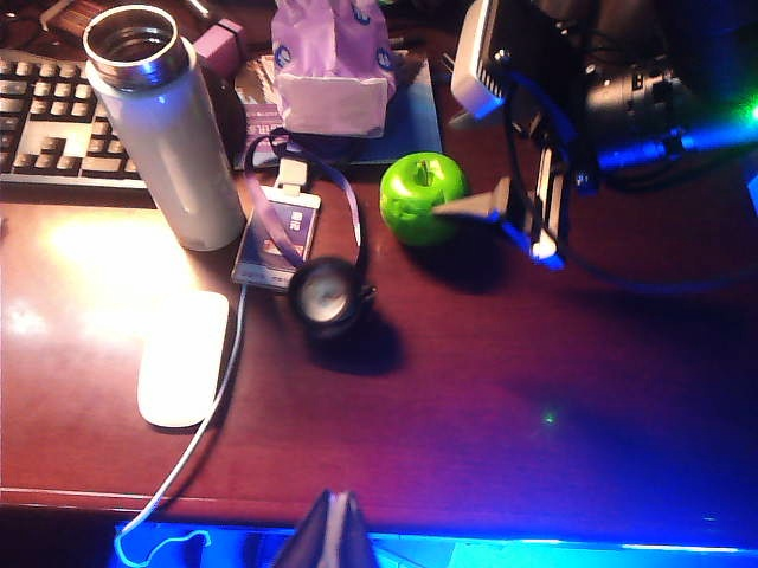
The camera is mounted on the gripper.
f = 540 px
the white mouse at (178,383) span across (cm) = 6.1
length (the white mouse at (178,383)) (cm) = 11.1
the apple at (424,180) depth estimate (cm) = 45.3
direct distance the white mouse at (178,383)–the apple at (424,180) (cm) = 25.5
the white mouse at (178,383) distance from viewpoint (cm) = 41.4
